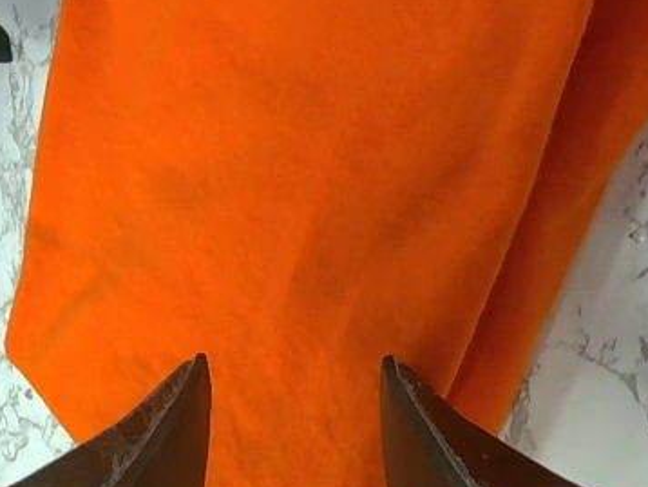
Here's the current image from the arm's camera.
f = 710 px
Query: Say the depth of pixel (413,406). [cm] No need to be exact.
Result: Depth: 11 cm.
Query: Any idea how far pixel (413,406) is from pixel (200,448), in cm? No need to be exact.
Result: roughly 4 cm
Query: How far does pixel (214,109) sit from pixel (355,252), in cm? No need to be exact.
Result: Estimated: 6 cm.
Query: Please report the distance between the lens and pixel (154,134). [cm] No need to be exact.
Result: It's about 21 cm away.
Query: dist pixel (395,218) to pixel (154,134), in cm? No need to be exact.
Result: I'd say 9 cm.
